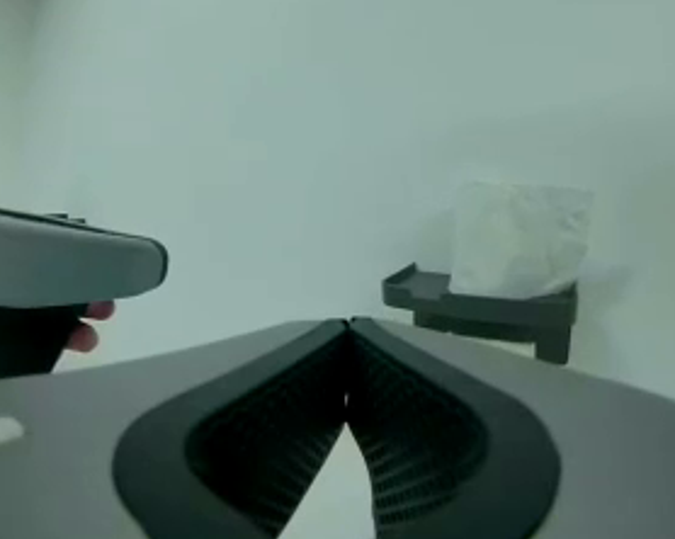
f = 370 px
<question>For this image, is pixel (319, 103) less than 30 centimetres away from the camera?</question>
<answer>Nope.</answer>
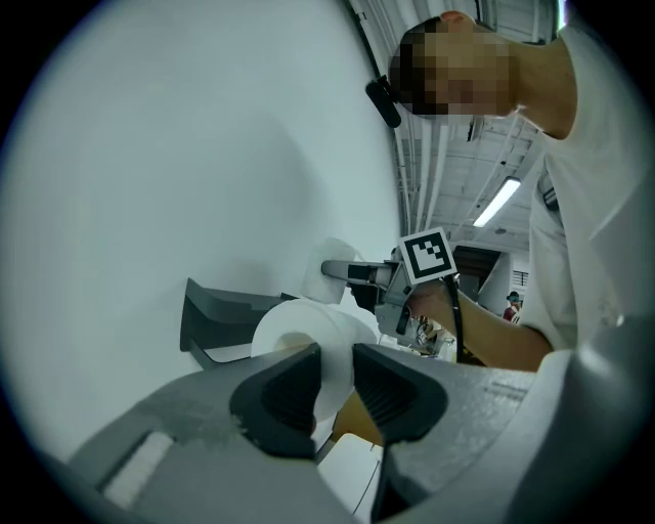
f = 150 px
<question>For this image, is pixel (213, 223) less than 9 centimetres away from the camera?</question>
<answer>Nope.</answer>
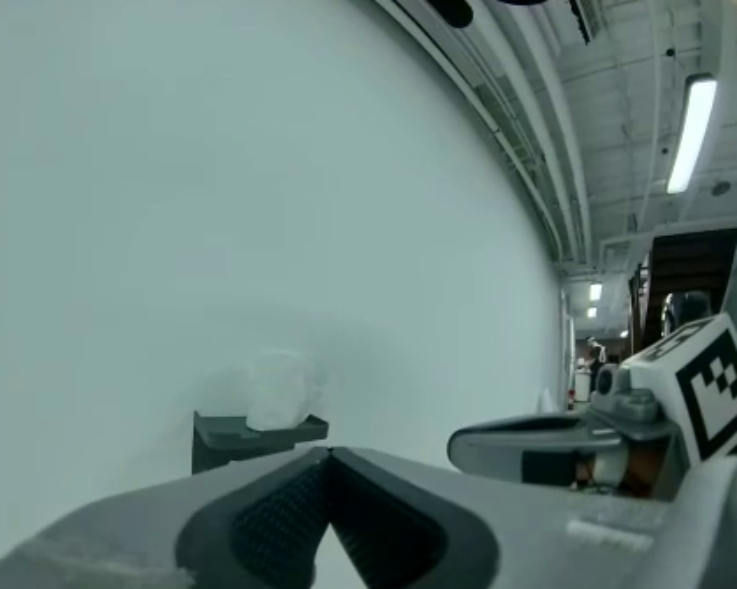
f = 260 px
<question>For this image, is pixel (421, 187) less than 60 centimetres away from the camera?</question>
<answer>Nope.</answer>
